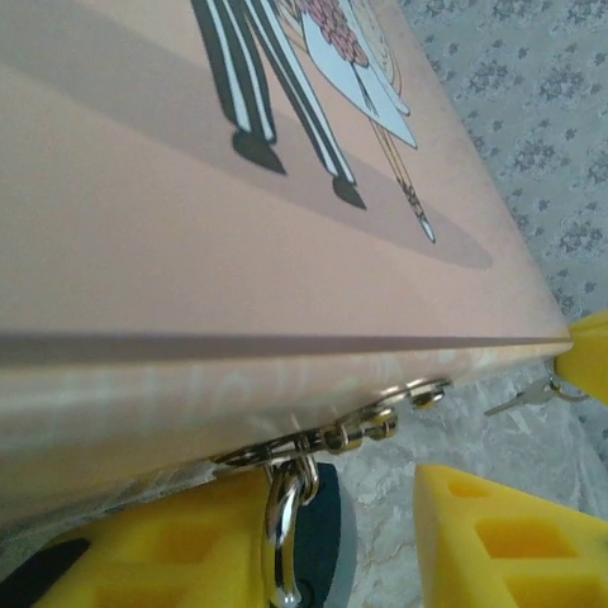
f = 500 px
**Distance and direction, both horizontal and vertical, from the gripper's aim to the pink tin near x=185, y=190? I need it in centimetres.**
Left 1.7 centimeters, then up 6.0 centimeters.

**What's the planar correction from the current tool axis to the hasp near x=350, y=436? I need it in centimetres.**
Right 0.1 centimeters, then up 2.2 centimeters.

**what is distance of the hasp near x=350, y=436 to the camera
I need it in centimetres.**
Approximately 7.4 centimeters.

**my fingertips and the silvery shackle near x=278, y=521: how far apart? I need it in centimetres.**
Approximately 2.6 centimeters.

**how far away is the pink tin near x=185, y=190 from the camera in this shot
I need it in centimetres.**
Approximately 5.3 centimeters.

